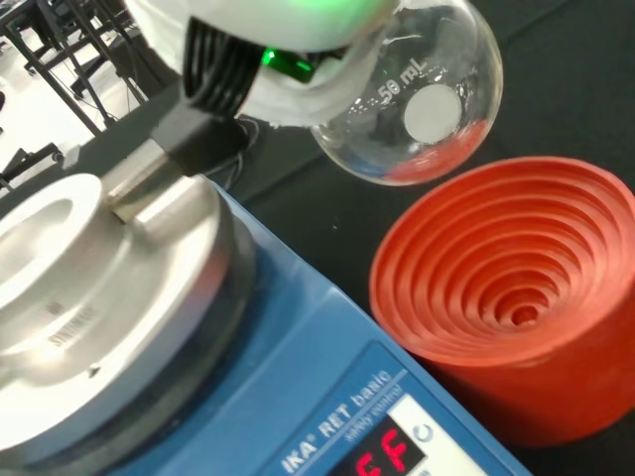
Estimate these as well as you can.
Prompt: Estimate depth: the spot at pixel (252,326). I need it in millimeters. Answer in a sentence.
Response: Looking through the camera, the spot at pixel (252,326) is about 232 millimeters away.

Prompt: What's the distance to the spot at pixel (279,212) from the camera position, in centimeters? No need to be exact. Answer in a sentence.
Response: From where the picture was taken, the spot at pixel (279,212) is about 42 centimeters away.

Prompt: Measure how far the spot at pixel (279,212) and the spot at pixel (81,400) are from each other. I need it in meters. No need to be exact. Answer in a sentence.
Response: From the spot at pixel (279,212) to the spot at pixel (81,400) it is 0.24 meters.

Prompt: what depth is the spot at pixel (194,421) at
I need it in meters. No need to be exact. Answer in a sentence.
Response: The z-distance from the camera to the spot at pixel (194,421) is 0.21 meters.

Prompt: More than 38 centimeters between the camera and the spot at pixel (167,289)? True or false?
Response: False.

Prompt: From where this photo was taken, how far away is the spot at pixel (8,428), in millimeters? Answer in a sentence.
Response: The spot at pixel (8,428) sits 205 millimeters from the camera.

